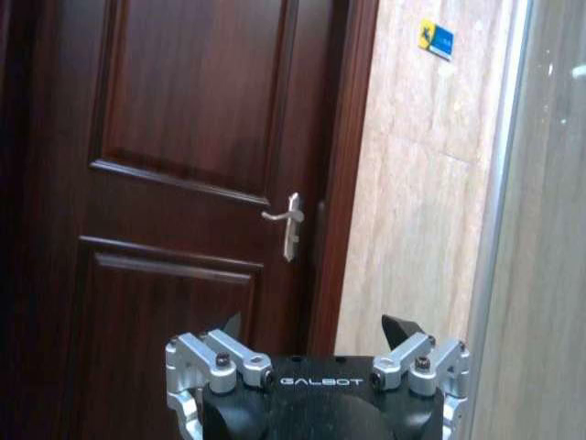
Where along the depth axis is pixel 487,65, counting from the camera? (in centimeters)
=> Approximately 93.3cm.
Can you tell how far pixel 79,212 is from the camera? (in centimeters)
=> Approximately 69.6cm.
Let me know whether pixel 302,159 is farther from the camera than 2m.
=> No.
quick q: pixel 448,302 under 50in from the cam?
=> Yes.
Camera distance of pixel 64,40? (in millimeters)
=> Approximately 656mm.
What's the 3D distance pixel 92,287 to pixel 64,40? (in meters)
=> Approximately 0.422m.
